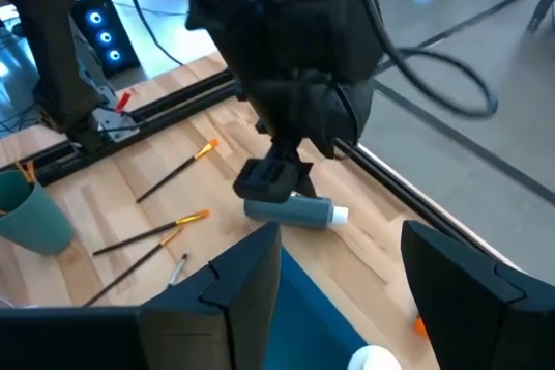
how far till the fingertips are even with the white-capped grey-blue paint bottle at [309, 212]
376 mm
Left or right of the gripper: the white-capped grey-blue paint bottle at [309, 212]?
Left
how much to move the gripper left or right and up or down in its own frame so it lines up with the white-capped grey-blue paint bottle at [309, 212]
24 mm left and 175 mm down
